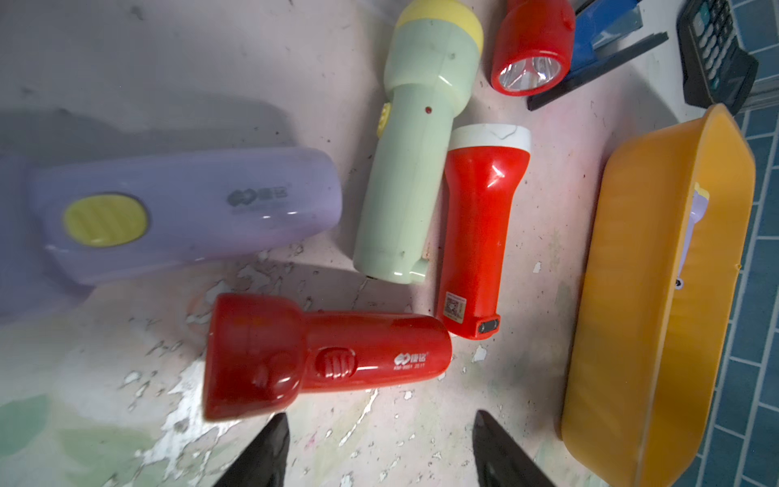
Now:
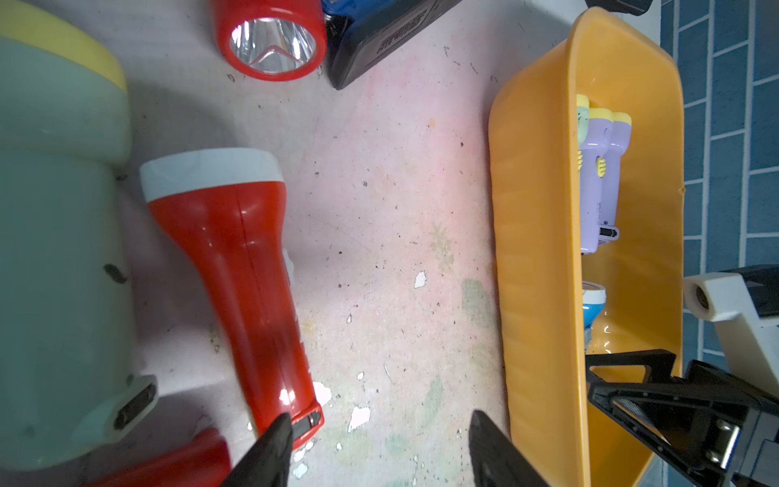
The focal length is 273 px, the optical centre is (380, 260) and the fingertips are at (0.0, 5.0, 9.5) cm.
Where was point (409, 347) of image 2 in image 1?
[518, 316]
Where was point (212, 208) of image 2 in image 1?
[507, 161]
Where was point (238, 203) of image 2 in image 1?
[518, 163]
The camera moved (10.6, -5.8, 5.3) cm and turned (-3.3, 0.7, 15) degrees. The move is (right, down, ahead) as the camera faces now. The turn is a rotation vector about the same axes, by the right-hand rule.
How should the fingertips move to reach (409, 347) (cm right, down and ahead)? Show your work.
Match in image 1: (518, 316)
Lens distortion: small
With the camera's turn undone = (518, 316) rotated by (3.3, -0.7, -15) degrees = (521, 263)
Parallax in x = 521 − 409 = 112 px
Pixels from centre = 521 − 380 = 141 px
Depth = (focal length × move right − pixels from centre × move ahead) ÷ parallax = (273 × 10.6 − 141 × 5.3) ÷ 112 = (2893.8 − 747.3) ÷ 112 = 2146.5 ÷ 112 = 19.2 cm
Right of the camera ≈ 2.0 cm
Down from the camera ≈ 5.7 cm
From the fingertips = (right, down, depth) − fingertips = (2.0, 5.7, 19.2) − (0.0, 5.0, 9.5) = (2.0, 0.7, 9.7) cm
Would closing now pinch that exact spot? no
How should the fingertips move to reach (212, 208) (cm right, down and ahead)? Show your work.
Match in image 1: (507, 161)
Lens distortion: small
With the camera's turn undone = (507, 161) rotated by (3.3, -0.7, -15) degrees = (474, 113)
Parallax in x = 474 − 212 = 262 px
Pixels from centre = 474 − 380 = 94 px
Depth = (focal length × move right − pixels from centre × move ahead) ÷ parallax = (273 × 10.6 − 94 × 5.3) ÷ 262 = (2893.8 − 498.2) ÷ 262 = 2395.6 ÷ 262 = 9.1 cm
Right of the camera = (x − centre x) × depth ÷ focal length = (212 − 380) × 9.1 ÷ 273 = -5.6 cm
Down from the camera = (y − centre y) × depth ÷ focal length = (208 − 260) × 9.1 ÷ 273 = -1.7 cm
From the fingertips = (right, down, depth) − fingertips = (-5.6, -1.7, 9.1) − (0.0, 5.0, 9.5) = (-5.6, -6.7, -0.4) cm
Would closing now pinch that exact spot? no
